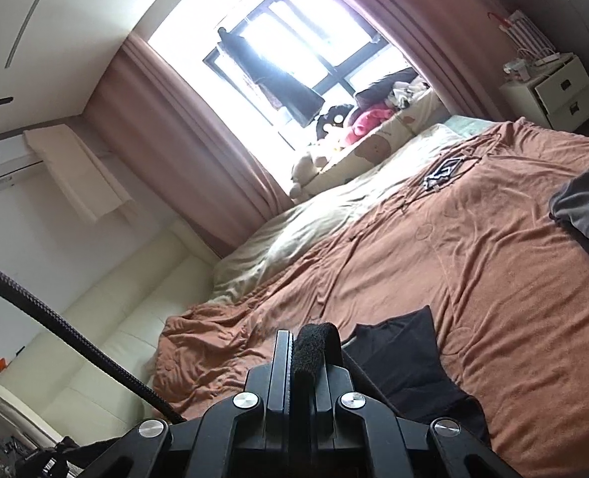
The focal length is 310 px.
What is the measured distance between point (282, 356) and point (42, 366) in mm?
1375

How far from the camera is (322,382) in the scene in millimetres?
94

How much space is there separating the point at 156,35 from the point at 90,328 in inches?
72.59

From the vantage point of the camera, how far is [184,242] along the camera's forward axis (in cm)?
199.5

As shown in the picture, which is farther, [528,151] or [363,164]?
[363,164]

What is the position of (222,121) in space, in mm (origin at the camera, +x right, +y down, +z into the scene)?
(-404, -669, 1685)

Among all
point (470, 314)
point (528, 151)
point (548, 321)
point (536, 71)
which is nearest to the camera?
point (548, 321)

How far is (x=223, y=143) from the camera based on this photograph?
1.69 m

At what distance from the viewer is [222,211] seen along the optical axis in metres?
1.87

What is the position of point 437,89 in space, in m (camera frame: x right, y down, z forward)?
(0.776, -0.834, 1.476)

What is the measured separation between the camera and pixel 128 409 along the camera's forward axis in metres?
0.99

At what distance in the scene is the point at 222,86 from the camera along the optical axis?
6.302 feet

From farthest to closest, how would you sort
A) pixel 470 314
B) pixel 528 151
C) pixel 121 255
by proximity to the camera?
pixel 121 255, pixel 528 151, pixel 470 314

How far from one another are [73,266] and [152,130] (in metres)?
0.93

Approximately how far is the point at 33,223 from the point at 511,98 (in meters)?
2.67

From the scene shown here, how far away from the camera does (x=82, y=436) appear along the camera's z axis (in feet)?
2.59

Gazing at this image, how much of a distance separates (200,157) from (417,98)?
1.31 m

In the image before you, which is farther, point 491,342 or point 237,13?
point 237,13

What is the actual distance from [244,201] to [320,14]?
1.37 metres

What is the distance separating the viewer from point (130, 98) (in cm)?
168.6

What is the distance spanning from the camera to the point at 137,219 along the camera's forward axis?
185.6cm

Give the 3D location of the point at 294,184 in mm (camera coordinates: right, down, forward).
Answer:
(1, -329, 1913)

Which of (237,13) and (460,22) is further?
(237,13)
